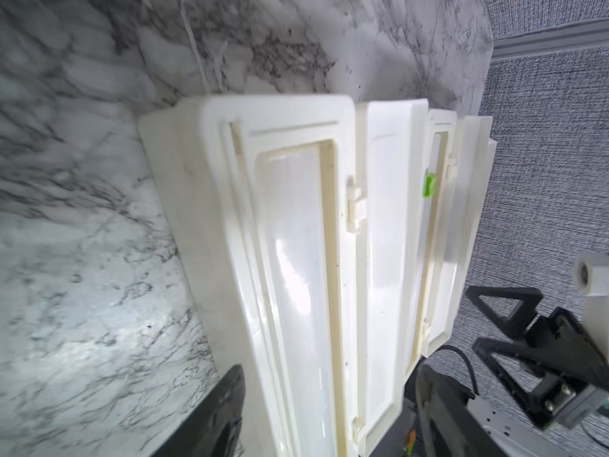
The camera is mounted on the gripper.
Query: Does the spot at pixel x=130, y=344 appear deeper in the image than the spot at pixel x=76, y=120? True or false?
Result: true
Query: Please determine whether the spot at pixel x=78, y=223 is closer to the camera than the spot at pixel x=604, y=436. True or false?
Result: true
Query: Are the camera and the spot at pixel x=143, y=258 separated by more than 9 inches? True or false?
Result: false
